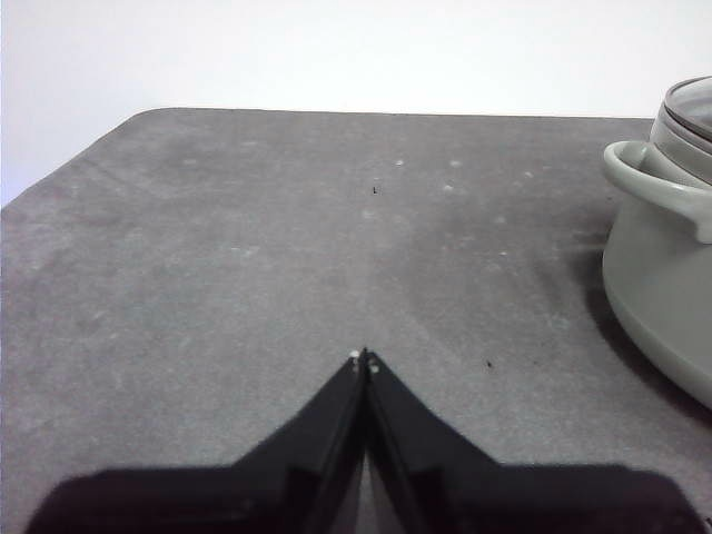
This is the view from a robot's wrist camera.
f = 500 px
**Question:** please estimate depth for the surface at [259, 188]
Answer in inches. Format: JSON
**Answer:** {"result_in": 20.1}

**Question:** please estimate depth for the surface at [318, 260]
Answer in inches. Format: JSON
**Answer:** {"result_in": 15.6}

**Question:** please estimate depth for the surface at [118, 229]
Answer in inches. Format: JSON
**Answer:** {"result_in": 17.2}

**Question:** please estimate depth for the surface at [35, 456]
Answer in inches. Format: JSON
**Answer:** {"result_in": 9.6}

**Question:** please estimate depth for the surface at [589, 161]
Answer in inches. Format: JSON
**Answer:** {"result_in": 23.0}

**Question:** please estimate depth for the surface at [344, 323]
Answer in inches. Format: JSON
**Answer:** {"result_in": 13.0}

